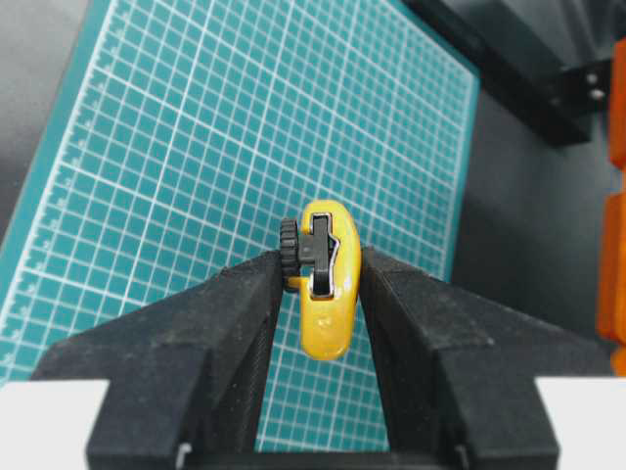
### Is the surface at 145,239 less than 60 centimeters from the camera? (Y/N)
Y

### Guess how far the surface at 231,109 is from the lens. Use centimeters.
33.6

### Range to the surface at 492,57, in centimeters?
47.6

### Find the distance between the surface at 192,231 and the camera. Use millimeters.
318

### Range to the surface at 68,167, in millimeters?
279

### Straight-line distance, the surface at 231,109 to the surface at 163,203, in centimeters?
6.5

